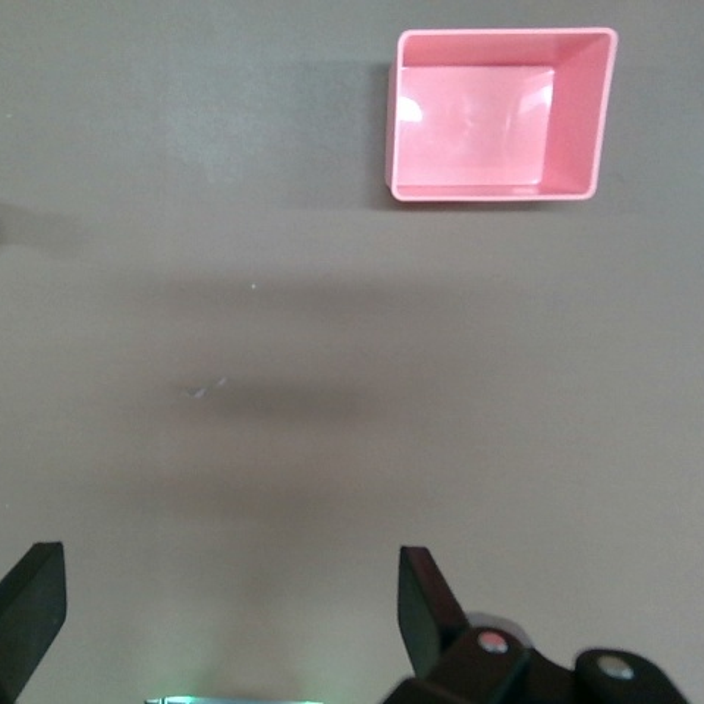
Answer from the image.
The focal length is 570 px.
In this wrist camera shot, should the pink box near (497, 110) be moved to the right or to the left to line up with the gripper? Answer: Left.
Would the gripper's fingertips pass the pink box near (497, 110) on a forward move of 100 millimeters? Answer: No.
